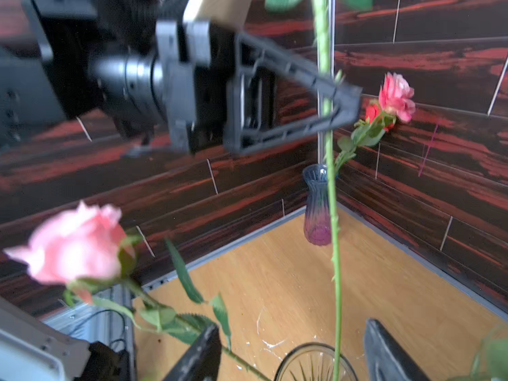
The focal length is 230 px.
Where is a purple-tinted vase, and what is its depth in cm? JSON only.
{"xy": [311, 178], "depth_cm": 65.6}
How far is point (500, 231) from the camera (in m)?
0.478
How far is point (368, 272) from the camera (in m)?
0.632
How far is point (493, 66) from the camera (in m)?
0.398
